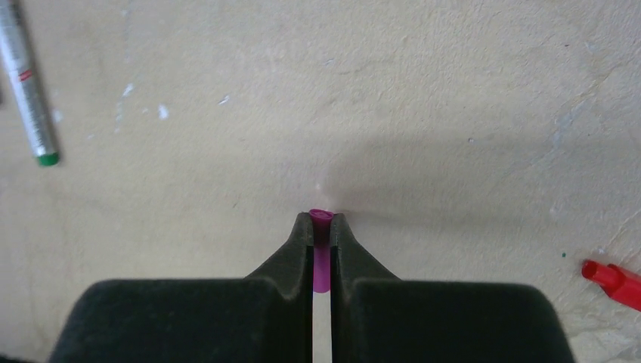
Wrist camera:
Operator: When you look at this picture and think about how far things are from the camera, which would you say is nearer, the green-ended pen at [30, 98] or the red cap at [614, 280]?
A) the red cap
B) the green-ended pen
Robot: A
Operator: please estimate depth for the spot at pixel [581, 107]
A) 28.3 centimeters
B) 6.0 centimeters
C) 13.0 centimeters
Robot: C
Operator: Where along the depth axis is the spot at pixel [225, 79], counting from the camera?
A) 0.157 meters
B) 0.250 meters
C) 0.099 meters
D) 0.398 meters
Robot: A
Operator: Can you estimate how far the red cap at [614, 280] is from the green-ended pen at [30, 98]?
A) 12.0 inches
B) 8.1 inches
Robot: A
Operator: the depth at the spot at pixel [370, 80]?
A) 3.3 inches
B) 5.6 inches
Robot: B
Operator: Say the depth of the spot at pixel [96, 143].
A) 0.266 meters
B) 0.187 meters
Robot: B
